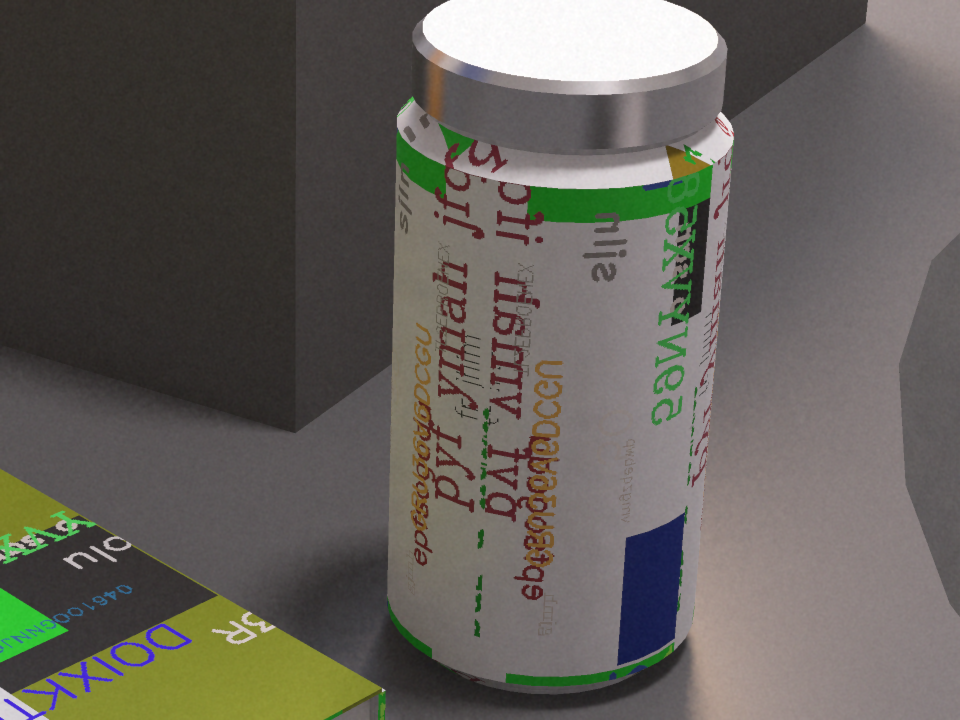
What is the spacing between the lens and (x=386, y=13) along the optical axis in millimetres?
624

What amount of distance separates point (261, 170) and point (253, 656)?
146 mm

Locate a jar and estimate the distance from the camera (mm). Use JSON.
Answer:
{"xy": [554, 335], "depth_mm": 488}

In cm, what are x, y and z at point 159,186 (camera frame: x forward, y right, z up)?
(62.7, -8.1, 4.4)

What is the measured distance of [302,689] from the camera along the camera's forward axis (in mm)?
500

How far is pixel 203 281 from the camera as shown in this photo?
0.631 meters

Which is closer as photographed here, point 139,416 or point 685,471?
point 685,471

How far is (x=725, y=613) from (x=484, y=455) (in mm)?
90

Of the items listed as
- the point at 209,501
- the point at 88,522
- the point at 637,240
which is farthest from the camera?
the point at 209,501

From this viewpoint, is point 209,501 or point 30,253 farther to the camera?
point 30,253

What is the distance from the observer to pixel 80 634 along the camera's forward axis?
515 millimetres

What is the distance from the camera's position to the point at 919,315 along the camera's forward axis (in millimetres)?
380

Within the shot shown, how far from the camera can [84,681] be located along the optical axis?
1.640 feet

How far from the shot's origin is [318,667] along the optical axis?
1.664 ft

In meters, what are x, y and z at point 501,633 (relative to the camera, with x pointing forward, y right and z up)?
(0.520, 0.004, -0.057)

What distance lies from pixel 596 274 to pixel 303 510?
14.4 centimetres

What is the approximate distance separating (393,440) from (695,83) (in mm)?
105

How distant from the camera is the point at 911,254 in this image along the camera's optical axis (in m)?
0.753
